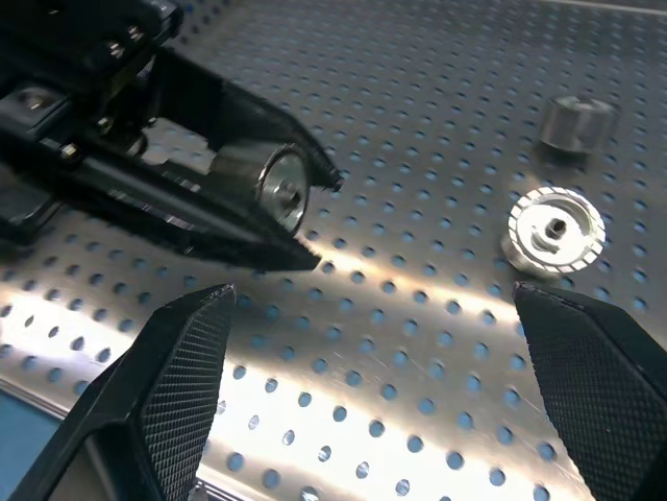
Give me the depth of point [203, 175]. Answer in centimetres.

13.0cm

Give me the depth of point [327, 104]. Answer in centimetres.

33.3cm

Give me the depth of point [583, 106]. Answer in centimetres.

28.2cm

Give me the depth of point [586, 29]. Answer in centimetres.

37.4cm

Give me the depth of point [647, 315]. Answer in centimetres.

21.7cm

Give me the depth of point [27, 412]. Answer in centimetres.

21.5cm

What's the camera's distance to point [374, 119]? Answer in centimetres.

31.8cm

